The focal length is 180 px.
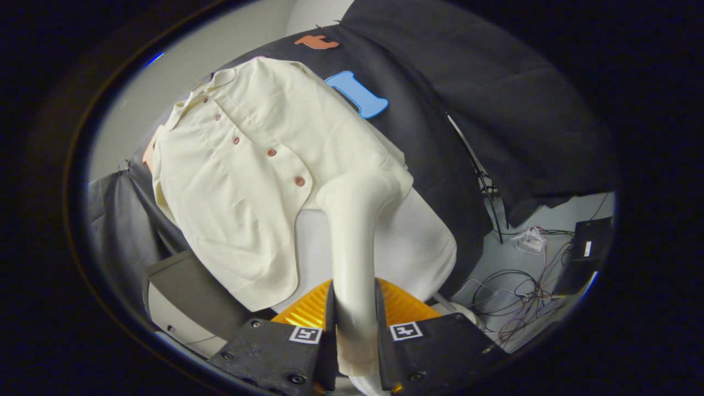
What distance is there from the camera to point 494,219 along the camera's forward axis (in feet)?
3.31

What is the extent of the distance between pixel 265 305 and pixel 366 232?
258mm

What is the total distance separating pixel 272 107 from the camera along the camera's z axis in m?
0.25

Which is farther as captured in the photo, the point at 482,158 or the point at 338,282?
the point at 482,158

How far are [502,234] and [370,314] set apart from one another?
139.7cm

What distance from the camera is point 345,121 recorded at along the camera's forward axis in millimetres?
254

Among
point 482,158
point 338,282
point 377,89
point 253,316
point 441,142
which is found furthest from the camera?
point 482,158

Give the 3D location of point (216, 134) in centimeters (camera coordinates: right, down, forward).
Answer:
(-25.8, -15.0, 23.2)

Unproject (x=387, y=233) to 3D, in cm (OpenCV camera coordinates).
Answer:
(4.5, 4.6, 25.3)

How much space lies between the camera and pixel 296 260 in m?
0.25

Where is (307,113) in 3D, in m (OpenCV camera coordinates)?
(-0.081, -0.176, 0.255)

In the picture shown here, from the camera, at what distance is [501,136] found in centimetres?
54.5

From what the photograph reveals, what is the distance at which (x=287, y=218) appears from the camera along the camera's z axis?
247 millimetres

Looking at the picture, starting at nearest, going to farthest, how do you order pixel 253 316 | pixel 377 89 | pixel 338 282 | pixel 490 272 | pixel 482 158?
pixel 338 282
pixel 253 316
pixel 377 89
pixel 482 158
pixel 490 272

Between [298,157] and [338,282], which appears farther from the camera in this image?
[298,157]

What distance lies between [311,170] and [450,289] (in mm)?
1250

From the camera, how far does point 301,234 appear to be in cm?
25.1

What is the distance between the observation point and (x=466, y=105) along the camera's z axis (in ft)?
1.91

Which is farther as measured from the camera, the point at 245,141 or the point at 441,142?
the point at 441,142

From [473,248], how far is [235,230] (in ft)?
3.99

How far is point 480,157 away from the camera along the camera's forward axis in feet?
2.47

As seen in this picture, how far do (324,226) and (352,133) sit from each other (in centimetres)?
16.5

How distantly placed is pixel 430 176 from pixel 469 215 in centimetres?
40.8
